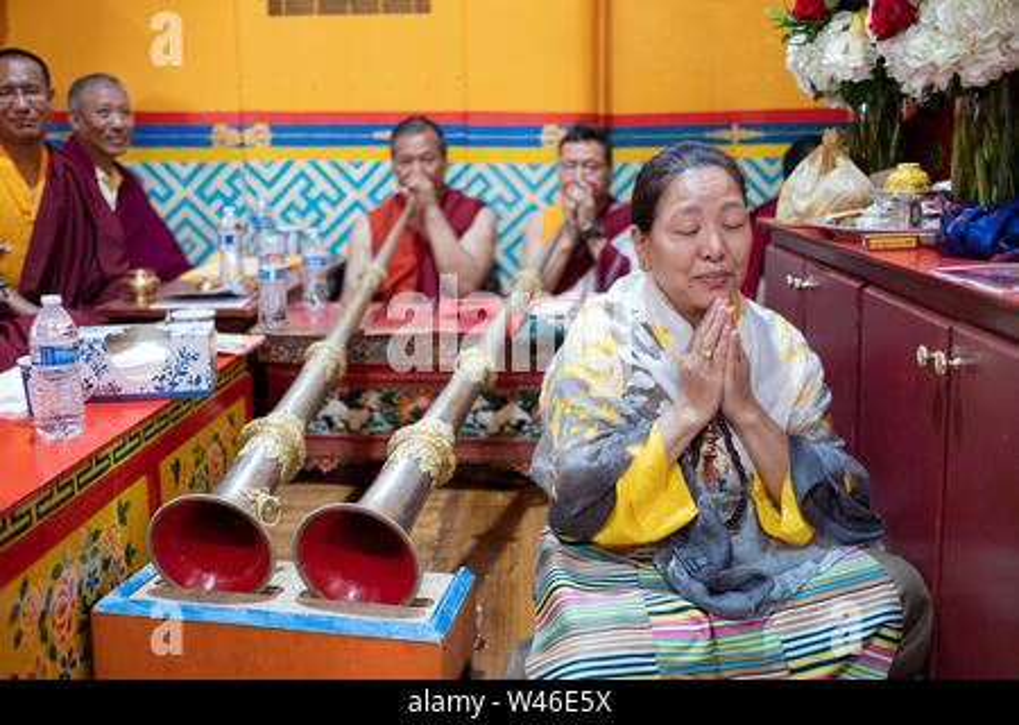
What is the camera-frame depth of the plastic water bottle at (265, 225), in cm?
459.6
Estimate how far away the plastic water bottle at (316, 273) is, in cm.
404.3
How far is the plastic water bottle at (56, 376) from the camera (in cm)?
203.5
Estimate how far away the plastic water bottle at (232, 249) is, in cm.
396.8
